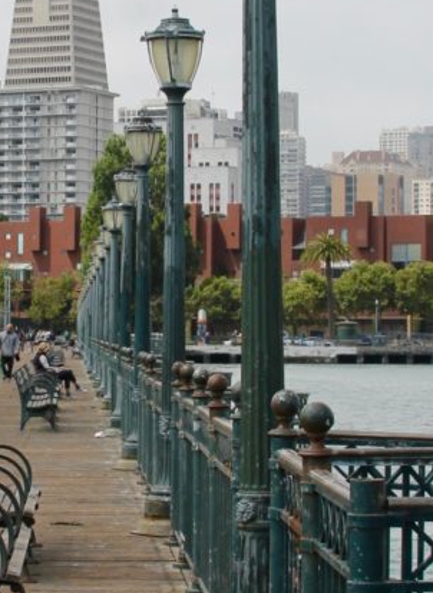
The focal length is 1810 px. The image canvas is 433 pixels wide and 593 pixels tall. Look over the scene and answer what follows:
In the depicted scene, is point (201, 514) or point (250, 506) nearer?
point (250, 506)

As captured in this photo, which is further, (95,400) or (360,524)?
(95,400)

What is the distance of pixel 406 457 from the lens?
23.3 ft

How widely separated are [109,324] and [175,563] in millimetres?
36121

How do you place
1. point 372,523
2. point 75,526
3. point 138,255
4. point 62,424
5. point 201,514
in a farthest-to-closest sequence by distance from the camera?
point 62,424 > point 138,255 > point 75,526 > point 201,514 > point 372,523

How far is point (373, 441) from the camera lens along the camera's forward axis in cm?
839

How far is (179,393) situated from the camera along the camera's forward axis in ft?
41.7

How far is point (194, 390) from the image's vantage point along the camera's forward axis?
483 inches

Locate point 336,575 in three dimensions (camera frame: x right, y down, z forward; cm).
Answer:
(37, 86, 561)

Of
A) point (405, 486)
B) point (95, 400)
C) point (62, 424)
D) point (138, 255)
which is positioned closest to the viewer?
point (405, 486)

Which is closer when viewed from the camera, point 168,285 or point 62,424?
point 168,285

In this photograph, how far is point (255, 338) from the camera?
8272 mm

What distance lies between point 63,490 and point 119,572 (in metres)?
6.41

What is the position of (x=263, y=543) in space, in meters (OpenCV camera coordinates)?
(0.20, 1.09, 8.06)

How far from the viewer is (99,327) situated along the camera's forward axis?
65704mm

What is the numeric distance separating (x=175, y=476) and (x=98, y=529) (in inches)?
87.2

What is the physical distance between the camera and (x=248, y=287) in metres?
8.22

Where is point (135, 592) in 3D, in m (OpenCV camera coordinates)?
(-0.54, 1.95, 11.99)

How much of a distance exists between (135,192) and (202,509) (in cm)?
1884

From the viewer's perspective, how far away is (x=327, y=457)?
6043 millimetres

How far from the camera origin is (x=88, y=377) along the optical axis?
6250 cm

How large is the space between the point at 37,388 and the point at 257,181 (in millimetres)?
23756

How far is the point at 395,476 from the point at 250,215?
4.41 ft
